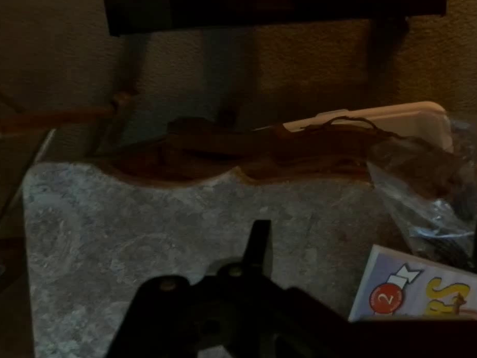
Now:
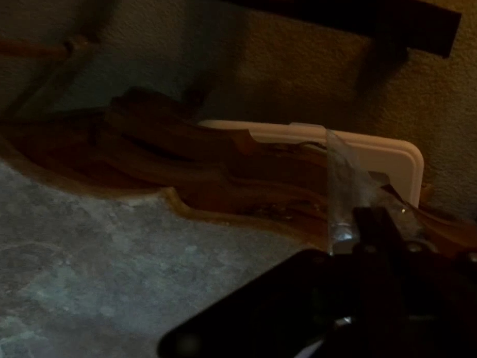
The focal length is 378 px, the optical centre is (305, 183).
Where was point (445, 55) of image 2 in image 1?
[443, 14]
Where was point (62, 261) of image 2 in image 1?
[169, 245]
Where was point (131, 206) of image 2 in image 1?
[211, 187]
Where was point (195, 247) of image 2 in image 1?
[266, 207]
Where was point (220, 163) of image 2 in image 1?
[267, 153]
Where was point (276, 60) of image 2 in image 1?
[289, 65]
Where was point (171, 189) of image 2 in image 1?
[237, 167]
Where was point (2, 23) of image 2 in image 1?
[56, 102]
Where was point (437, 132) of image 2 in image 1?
[456, 88]
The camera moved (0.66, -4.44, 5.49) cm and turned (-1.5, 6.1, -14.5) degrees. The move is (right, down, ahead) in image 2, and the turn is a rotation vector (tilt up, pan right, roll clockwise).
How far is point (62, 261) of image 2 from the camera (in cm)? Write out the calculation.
Same point in image 1: (169, 245)
Lens distortion: small
Without the rotation = (169, 245) rotated by (1.5, -6.1, 14.5) degrees = (112, 195)
Disparity in y = 195 - 261 = -66 px
Pixels from centre = 195 - 183 = 12 px
Depth = (focal length × move down - pixels from centre × move ahead) / disparity = (378 × (-4.44) - 12 × 5.49) / (-66) = (-1678.32 - 65.88) / (-66) = -1744.2 / (-66) = 26.4 cm
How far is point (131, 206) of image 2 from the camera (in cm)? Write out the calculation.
Same point in image 1: (211, 187)
Lens distortion: small
Without the rotation = (211, 187) rotated by (1.5, -6.1, 14.5) degrees = (171, 148)
Disparity in y = 148 - 206 = -58 px
Pixels from centre = 148 - 183 = -35 px
Depth = (focal length × move down - pixels from centre × move ahead) / disparity = (378 × (-4.44) - (-35) × 5.49) / (-58) = (-1678.32 - (-192.15)) / (-58) = -1486.17 / (-58) = 25.6 cm
